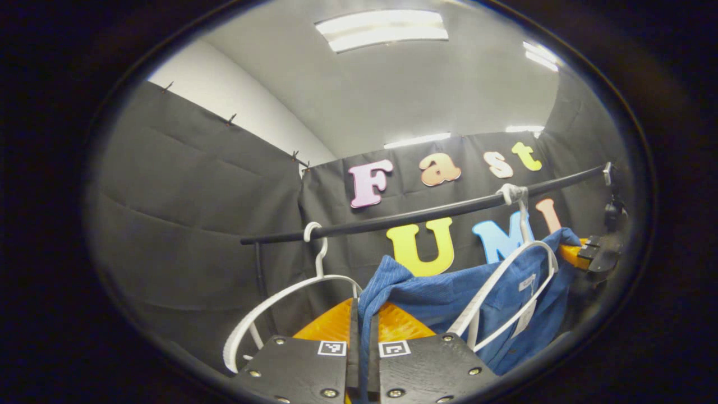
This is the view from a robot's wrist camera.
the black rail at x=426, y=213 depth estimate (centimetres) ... 22.7
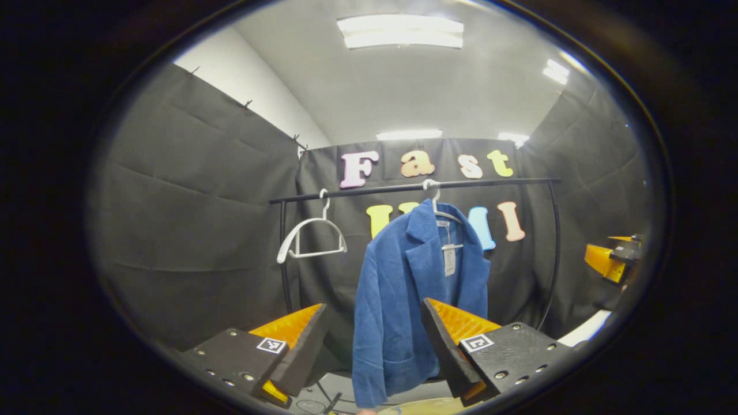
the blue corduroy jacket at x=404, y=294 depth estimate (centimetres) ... 33.2
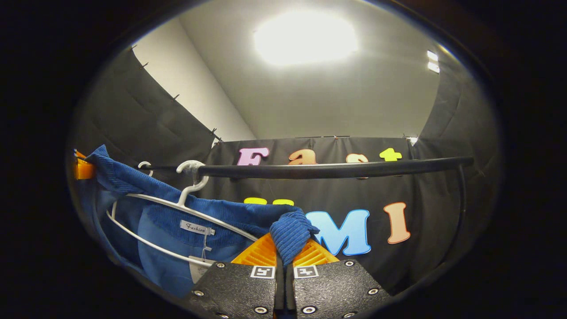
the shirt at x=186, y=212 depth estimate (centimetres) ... 18.0
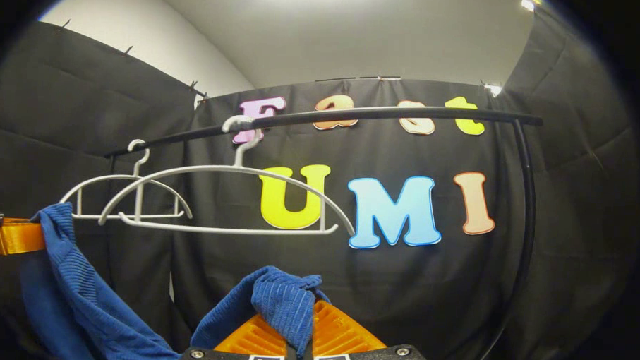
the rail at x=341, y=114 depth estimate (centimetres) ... 30.6
